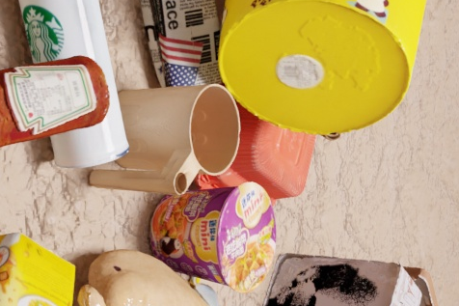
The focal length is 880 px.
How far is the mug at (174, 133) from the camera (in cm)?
83.0
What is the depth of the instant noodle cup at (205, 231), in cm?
91.2
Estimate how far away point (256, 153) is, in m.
0.965
